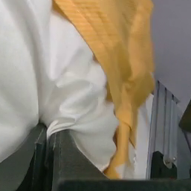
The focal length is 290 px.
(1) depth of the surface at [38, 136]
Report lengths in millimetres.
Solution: 119
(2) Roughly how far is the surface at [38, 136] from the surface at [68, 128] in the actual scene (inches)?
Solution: 0.9
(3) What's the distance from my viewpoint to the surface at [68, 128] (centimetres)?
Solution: 14.0
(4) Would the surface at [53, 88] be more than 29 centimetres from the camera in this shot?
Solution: No.
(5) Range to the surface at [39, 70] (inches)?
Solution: 5.8
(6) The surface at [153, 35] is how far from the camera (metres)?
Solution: 0.665
